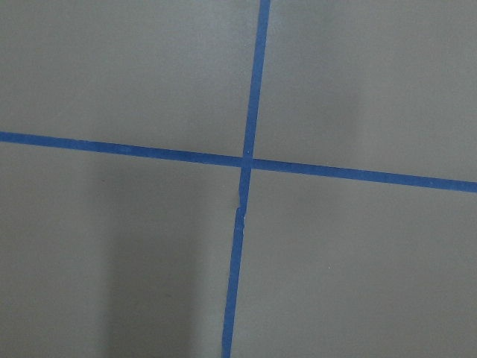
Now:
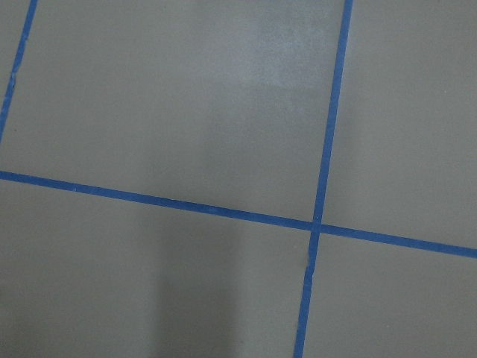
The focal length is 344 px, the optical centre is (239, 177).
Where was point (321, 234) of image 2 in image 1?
[253, 170]
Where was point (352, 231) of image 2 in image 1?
[288, 165]
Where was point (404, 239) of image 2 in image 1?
[346, 170]
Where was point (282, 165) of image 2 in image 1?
[205, 93]
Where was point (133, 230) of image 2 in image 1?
[35, 178]
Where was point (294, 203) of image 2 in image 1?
[220, 136]
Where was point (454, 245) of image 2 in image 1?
[401, 175]
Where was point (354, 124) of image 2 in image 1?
[288, 39]
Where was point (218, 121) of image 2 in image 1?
[126, 42]
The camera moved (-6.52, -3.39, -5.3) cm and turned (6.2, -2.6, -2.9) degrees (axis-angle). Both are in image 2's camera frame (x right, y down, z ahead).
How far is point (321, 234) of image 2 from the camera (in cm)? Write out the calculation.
In image 1: (253, 170)
Lens distortion: small
Without the rotation = (253, 170) rotated by (-6.2, 2.6, 2.9) degrees = (268, 208)
Shift in x = 268 - 321 = -53 px
Pixels from centre = 268 - 239 = 29 px
Depth = (focal length · move right - pixels from centre · move ahead) / shift = (344 · (-6.52) - 29 · (-5.3)) / (-53) = (-2242.88 - (-153.7)) / (-53) = -2089.18 / (-53) = 39.4 cm
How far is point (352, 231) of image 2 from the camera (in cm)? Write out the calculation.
In image 1: (288, 165)
Lens distortion: small
Without the rotation = (288, 165) rotated by (-6.2, 2.6, 2.9) degrees = (304, 205)
Shift in x = 304 - 352 = -48 px
Pixels from centre = 304 - 239 = 65 px
Depth = (focal length · move right - pixels from centre · move ahead) / shift = (344 · (-6.52) - 65 · (-5.3)) / (-48) = (-2242.88 - (-344.5)) / (-48) = -1898.38 / (-48) = 39.5 cm
